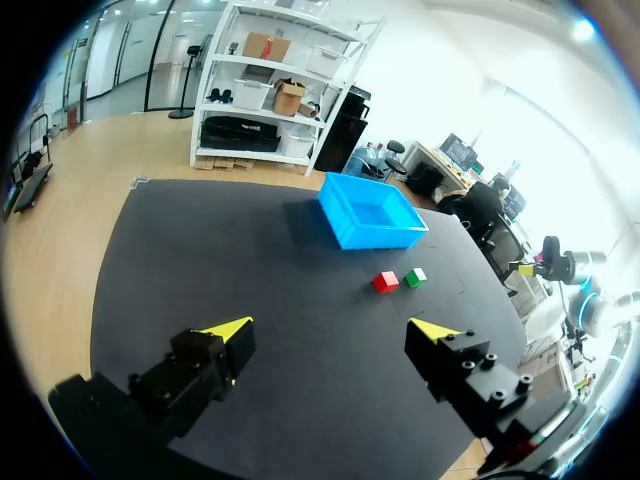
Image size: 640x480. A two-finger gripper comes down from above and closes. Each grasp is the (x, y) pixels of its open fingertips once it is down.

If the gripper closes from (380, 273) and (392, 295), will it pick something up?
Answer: Yes

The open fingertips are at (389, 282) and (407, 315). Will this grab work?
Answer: No

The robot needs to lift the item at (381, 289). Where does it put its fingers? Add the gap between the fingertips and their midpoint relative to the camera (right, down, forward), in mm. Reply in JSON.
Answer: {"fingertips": [[372, 272], [394, 296]], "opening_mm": 61, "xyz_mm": [101, 74, 379]}

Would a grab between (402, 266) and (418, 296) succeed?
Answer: Yes

